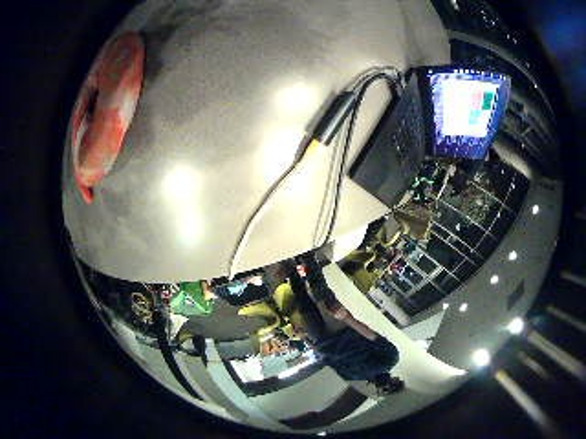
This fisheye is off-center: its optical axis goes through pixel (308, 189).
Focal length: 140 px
[request] I want to know how far pixel column 412, row 222 is from the camera. (Unit: mm) Digits only.
[reply] 1024
[request] Estimate depth: pixel column 337, row 64. (Unit: mm) Digits only.
[reply] 117
[request] Pixel column 222, row 165 is how far from pixel column 412, row 222? (Unit: mm) Digits only.
[reply] 1398
